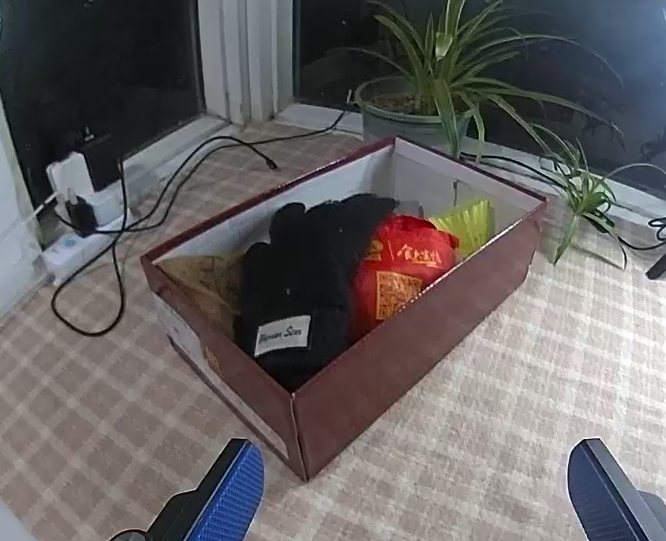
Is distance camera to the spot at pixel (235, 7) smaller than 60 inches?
yep
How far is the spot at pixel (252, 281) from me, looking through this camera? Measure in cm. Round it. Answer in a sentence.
Along the camera's viewing axis, the spot at pixel (252, 281) is 36 centimetres out.
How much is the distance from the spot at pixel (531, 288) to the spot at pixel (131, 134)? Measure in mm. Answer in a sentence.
A string stretched from the spot at pixel (531, 288) to the spot at pixel (131, 134) would measure 587 millimetres.
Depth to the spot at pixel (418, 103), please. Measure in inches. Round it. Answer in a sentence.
The spot at pixel (418, 103) sits 23 inches from the camera.
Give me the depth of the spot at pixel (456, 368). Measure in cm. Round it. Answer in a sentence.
The spot at pixel (456, 368) has a depth from the camera of 38 centimetres.
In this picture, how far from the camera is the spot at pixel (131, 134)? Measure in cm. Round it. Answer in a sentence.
The spot at pixel (131, 134) has a depth from the camera of 66 centimetres.
